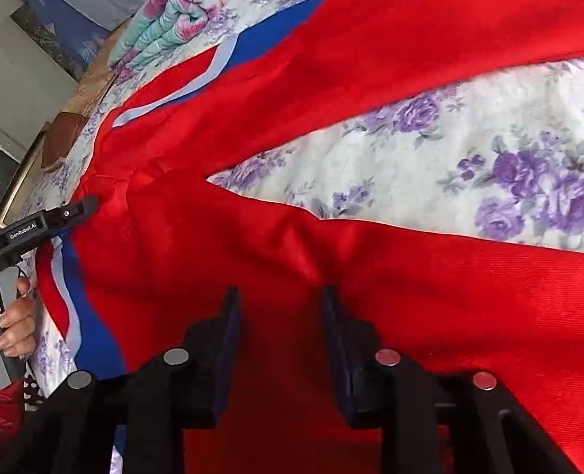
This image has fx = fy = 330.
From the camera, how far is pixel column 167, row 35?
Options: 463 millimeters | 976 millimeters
463 millimeters
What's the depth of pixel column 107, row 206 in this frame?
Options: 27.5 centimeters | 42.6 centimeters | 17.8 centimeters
27.5 centimeters
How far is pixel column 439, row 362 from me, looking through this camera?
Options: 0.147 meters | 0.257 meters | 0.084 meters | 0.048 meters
0.084 meters
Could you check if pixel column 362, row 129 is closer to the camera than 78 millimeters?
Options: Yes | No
No
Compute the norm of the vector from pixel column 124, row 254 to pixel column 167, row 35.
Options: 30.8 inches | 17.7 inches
17.7 inches
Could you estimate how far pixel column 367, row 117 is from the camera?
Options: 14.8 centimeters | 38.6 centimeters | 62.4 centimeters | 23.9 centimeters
14.8 centimeters
